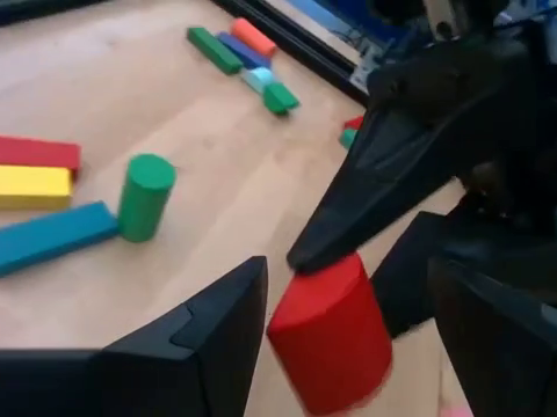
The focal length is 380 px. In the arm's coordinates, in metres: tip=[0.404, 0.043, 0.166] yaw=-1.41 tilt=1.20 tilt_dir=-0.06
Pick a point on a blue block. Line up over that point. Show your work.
Blue block: at (24, 243)
Spot straight below the gripper: (345, 277)
Error right in the image: about -0.120 m
Error up in the image: about 0.079 m
Image right, in the arm's axes = (cos(yaw), sin(yaw)) = (cos(-1.41), sin(-1.41)) = (0.160, -0.987)
Image up, in the arm's axes = (-sin(yaw), cos(yaw)) = (0.987, 0.160)
Move = error right * image right + error up * image up = -0.120 * (0.160, -0.987) + 0.079 * (0.987, 0.160) = (0.059, 0.131) m
Goal = tip + move = (0.404, 0.043) + (0.059, 0.131) = (0.463, 0.174) m
Distance to move = sqrt(0.059^2 + 0.131^2) = 0.144 m
Lined up already (within 0.02 m)? 0.144 >= 0.02, so no
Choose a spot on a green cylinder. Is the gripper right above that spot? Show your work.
Green cylinder: at (151, 173)
Spot straight below the gripper: (345, 277)
Error right in the image: about -0.069 m
Error up in the image: about 0.122 m
Image right, in the arm's axes = (cos(yaw), sin(yaw)) = (cos(-1.41), sin(-1.41)) = (0.160, -0.987)
Image up, in the arm's axes = (-sin(yaw), cos(yaw)) = (0.987, 0.160)
Move = error right * image right + error up * image up = -0.069 * (0.160, -0.987) + 0.122 * (0.987, 0.160) = (0.109, 0.088) m
Goal = tip + move = (0.404, 0.043) + (0.109, 0.088) = (0.513, 0.131) m
Distance to move = sqrt(0.109^2 + 0.088^2) = 0.140 m
Lined up (within 0.02 m)? 0.140 >= 0.02, so no
